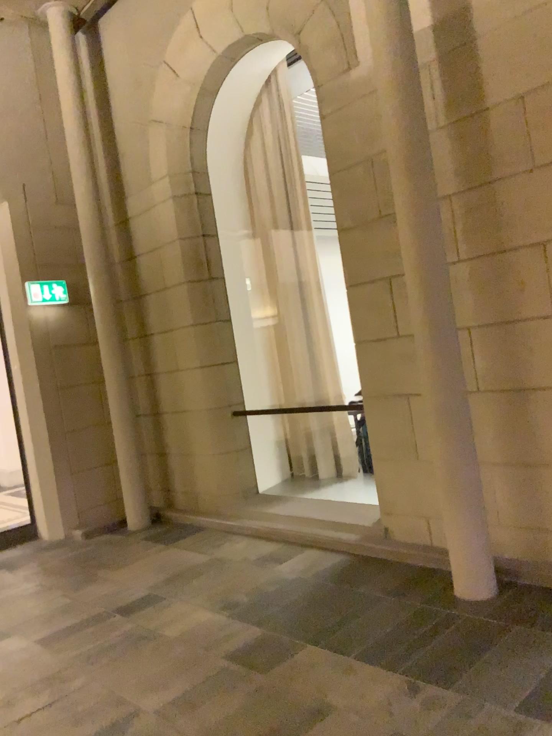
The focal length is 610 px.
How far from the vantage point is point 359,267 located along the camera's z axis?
162 inches

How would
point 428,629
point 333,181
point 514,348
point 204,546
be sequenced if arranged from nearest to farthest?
point 428,629
point 514,348
point 333,181
point 204,546

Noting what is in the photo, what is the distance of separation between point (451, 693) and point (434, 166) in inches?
97.0

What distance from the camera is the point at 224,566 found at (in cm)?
416

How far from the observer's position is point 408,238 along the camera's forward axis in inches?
124

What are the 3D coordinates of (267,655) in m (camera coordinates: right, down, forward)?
(-0.03, 1.38, 2.87)

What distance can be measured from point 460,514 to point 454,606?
45cm

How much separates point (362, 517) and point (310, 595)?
1135 millimetres

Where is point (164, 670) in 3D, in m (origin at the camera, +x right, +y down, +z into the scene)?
(-0.52, 1.46, 2.89)

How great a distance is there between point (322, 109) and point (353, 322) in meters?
1.47

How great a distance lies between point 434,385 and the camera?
3049mm

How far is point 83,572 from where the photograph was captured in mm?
4418

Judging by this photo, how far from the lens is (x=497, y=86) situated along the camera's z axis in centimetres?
331

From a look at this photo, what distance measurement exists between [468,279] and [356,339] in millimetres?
951

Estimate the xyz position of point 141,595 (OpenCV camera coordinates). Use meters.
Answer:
(-0.84, 1.47, 3.84)

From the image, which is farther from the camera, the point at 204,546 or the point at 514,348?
the point at 204,546

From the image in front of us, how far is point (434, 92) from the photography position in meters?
3.54

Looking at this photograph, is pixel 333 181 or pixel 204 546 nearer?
pixel 333 181

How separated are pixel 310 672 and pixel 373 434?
1848 millimetres

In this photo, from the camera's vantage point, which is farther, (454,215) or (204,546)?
(204,546)

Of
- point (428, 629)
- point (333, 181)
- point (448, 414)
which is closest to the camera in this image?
point (428, 629)

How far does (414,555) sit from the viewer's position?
12.3ft

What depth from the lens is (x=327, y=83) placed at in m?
4.14
